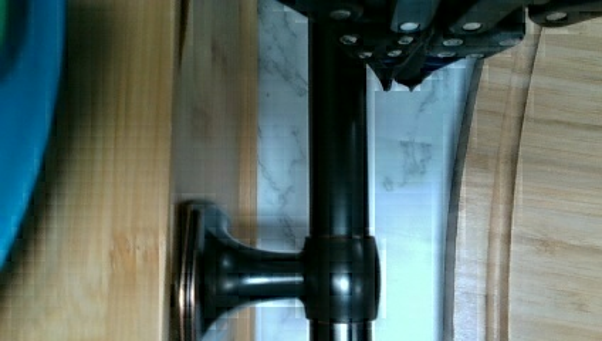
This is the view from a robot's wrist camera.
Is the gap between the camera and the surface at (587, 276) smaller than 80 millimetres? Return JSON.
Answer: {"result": false}
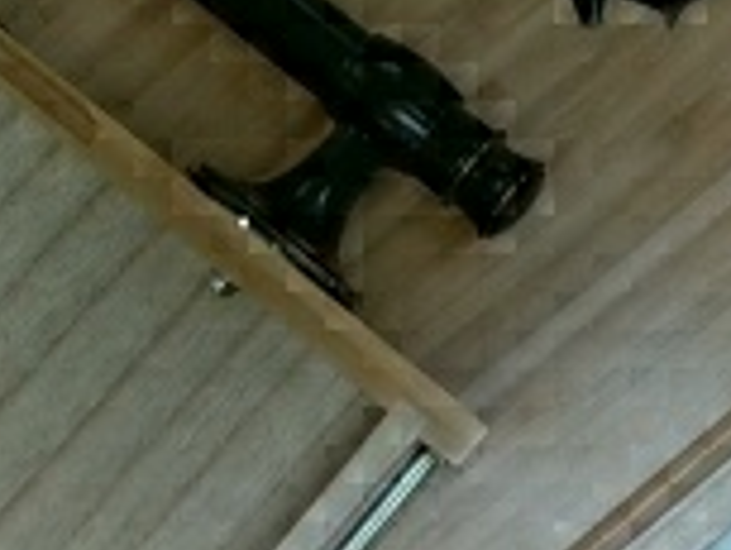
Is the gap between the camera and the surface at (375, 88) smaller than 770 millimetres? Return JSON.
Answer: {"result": true}
